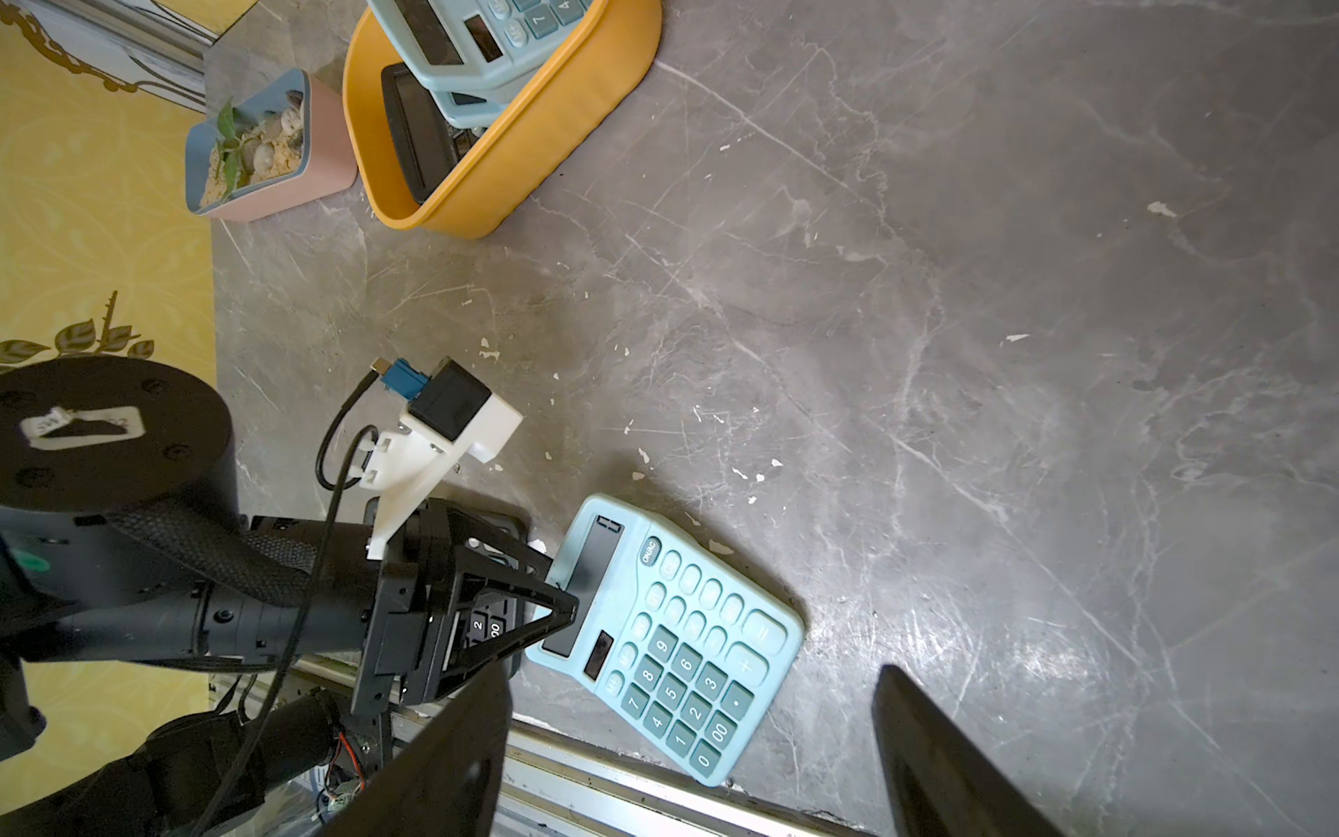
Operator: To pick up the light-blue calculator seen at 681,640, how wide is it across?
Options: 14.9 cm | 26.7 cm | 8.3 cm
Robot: 14.9 cm
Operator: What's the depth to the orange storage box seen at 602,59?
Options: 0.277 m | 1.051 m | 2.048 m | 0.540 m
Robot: 0.277 m
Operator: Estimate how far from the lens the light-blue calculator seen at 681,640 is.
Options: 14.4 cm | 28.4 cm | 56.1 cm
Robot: 28.4 cm
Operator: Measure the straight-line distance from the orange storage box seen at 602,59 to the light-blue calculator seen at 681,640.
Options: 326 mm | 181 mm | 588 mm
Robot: 326 mm
